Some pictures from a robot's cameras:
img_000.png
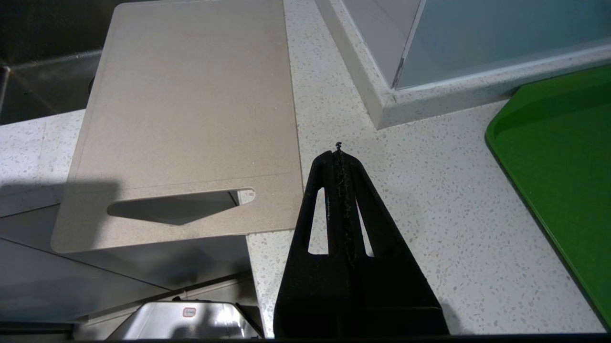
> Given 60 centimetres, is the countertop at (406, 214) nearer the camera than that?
yes
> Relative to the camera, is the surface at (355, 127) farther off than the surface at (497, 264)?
yes
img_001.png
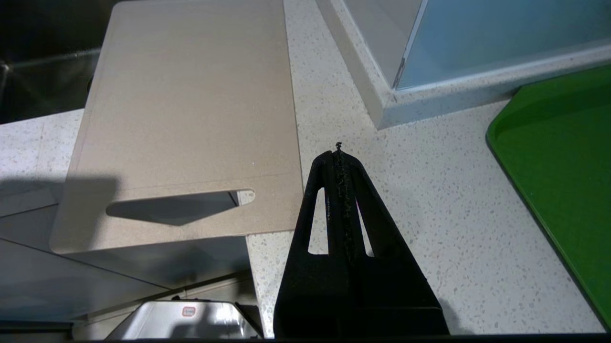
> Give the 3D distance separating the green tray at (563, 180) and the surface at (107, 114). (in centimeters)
about 52.6 centimetres
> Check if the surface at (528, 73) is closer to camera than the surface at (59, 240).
no
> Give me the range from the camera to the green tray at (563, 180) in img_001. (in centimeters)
about 32.0 centimetres
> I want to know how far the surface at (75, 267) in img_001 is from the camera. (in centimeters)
about 57.9 centimetres
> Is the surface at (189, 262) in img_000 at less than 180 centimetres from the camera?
yes
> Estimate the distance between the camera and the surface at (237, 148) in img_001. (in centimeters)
about 34.7 centimetres
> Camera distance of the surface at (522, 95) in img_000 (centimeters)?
about 35.4 centimetres
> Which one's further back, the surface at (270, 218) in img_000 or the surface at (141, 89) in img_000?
the surface at (141, 89) in img_000
